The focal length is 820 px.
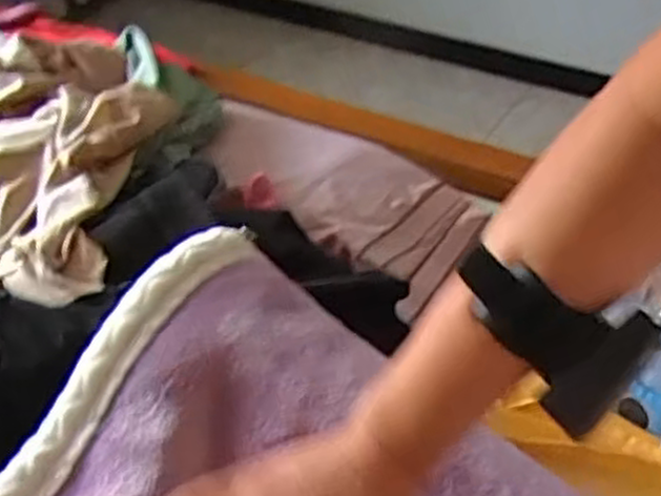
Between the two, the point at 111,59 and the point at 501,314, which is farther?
the point at 111,59

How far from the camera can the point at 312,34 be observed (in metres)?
2.519

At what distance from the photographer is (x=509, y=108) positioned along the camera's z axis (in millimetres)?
2284

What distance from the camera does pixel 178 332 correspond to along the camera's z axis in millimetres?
534

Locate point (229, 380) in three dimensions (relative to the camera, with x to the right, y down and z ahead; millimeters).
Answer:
(-63, 85, 518)

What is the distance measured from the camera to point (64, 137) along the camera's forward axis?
2.722 ft

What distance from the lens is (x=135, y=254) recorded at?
70.3 centimetres

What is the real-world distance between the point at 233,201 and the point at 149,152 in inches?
5.64

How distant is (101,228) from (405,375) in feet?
1.230

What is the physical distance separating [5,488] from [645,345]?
0.394 m

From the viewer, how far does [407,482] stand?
41.8cm

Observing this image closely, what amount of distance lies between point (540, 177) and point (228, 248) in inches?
10.08

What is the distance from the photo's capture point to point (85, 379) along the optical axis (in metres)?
0.538

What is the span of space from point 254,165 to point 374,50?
165.5 cm

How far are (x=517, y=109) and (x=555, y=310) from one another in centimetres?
194.1

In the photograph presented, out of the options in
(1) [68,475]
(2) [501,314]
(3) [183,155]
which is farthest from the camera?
(3) [183,155]

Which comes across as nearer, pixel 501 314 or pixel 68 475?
pixel 501 314

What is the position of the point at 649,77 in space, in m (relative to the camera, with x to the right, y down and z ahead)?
(0.145, -0.077, 0.377)

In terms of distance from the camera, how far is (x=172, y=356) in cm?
52.7

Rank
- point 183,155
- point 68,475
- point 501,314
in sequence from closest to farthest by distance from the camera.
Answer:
point 501,314, point 68,475, point 183,155

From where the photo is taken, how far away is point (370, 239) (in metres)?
0.842

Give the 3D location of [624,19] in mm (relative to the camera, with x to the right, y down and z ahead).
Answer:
(724, -556, 2057)
